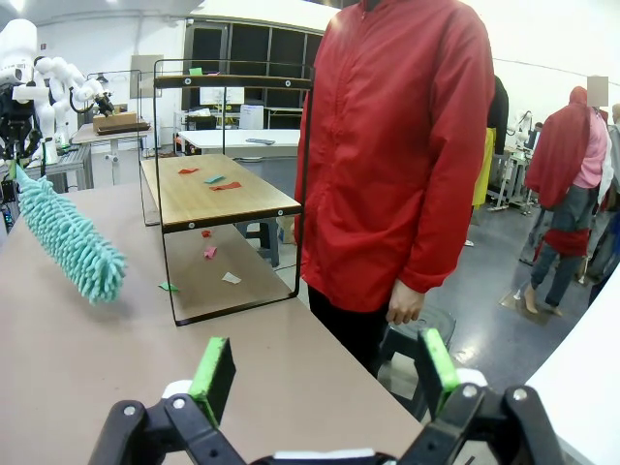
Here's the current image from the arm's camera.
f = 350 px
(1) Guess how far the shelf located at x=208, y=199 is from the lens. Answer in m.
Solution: 0.511
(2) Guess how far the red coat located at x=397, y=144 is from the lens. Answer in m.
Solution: 0.540
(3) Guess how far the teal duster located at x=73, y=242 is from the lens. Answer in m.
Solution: 0.439
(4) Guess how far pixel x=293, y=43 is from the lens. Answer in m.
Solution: 6.343
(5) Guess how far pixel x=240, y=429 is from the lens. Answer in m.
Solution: 0.337
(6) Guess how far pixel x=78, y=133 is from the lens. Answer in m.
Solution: 2.082
